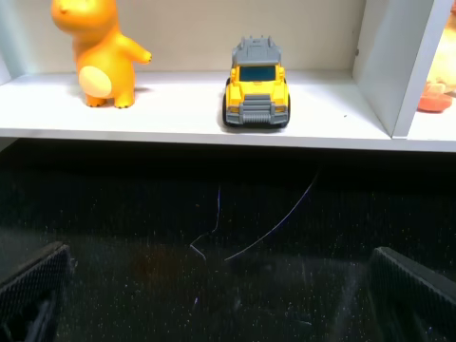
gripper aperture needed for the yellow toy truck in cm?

5.3

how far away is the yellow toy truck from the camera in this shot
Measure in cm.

26.8

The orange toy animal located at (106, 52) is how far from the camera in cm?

32.7

